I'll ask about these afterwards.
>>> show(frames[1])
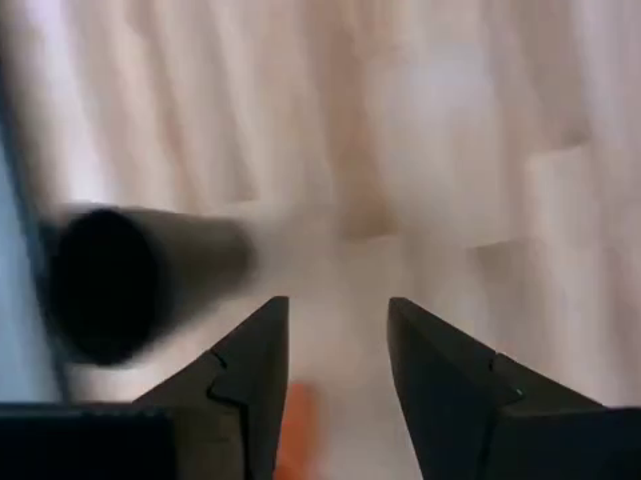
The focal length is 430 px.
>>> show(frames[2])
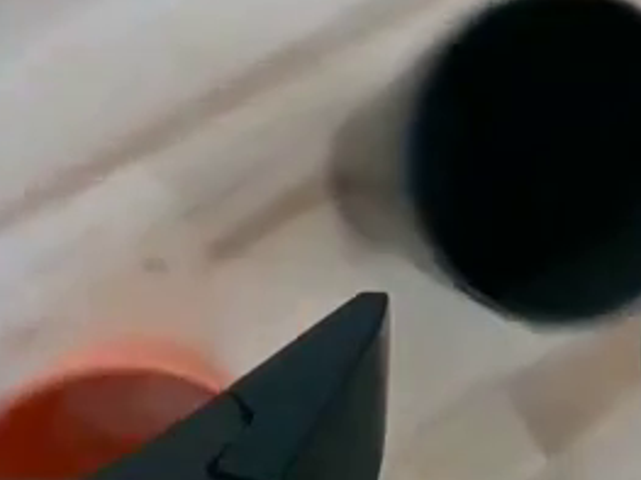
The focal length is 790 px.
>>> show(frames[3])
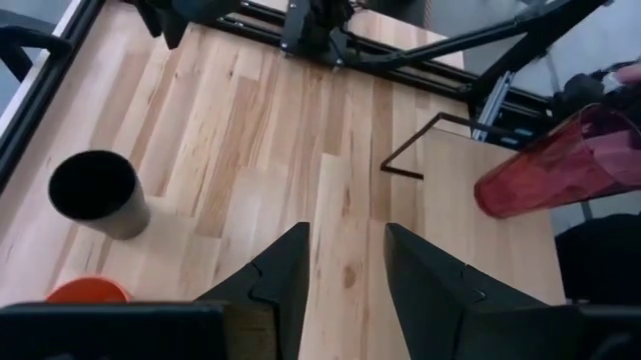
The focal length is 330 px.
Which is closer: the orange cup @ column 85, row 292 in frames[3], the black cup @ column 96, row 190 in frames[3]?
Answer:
That's the orange cup.
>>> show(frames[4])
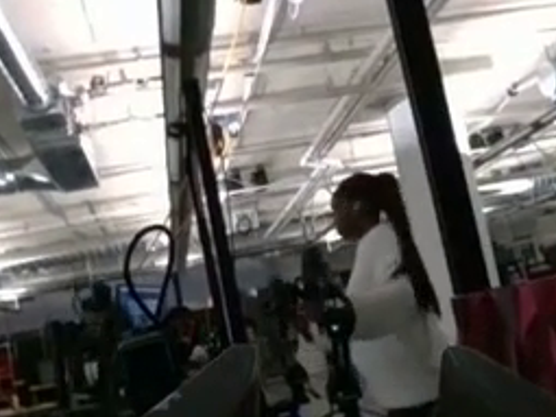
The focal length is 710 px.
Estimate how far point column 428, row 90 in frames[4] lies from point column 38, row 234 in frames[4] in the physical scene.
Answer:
approx 5.40 m
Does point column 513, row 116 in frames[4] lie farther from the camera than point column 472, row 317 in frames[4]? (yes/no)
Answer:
yes
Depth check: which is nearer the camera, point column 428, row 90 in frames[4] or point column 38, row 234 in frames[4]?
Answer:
Point column 428, row 90 in frames[4] is closer.
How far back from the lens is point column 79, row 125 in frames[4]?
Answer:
Roughly 4.77 m from the viewpoint.
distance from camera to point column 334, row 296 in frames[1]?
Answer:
It's 0.31 m away.
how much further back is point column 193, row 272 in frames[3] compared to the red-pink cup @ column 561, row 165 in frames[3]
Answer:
Roughly 0.12 m.
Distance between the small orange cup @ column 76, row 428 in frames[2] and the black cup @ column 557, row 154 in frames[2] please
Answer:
My estimate is 0.15 m.
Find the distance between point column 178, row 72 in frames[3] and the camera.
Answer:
About 0.54 m from the camera.
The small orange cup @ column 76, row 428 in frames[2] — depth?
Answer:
About 0.18 m from the camera.
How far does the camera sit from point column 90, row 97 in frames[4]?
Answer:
4.56 m or so.
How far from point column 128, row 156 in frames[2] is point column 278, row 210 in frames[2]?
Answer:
Looks like 0.05 m.
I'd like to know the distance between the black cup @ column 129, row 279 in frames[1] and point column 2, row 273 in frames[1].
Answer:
The distance is about 0.21 m.
